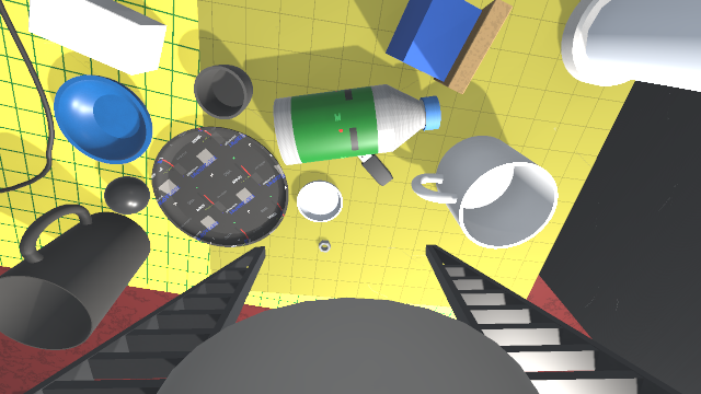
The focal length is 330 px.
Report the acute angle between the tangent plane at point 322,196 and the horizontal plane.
0°
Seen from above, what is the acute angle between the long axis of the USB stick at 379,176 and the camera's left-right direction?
50°
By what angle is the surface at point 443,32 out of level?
0°
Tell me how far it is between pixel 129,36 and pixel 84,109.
11 centimeters
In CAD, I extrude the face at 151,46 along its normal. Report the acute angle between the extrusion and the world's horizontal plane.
0°
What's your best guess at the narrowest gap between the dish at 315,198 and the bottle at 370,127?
3 centimeters
